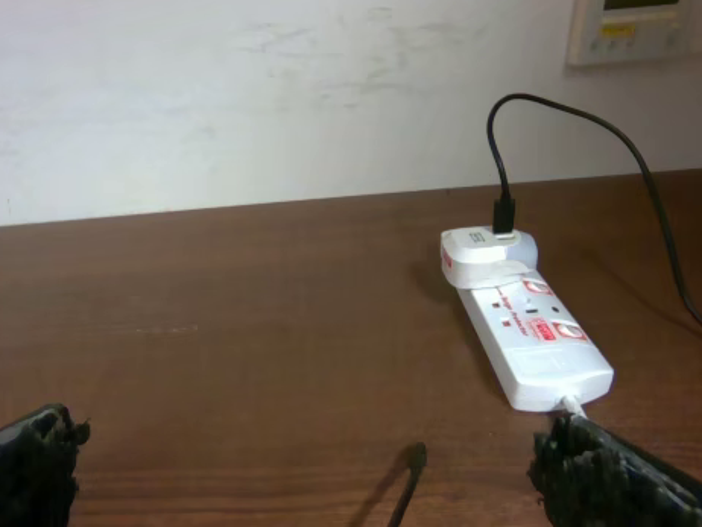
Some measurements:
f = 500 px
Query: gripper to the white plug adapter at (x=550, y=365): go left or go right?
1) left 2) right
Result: 2)
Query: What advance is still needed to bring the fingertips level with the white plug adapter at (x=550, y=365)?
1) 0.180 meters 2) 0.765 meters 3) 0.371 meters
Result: 1)
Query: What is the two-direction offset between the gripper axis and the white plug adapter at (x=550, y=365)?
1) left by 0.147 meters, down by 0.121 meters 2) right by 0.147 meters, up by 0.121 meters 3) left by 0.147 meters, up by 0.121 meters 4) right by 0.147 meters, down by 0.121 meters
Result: 4)
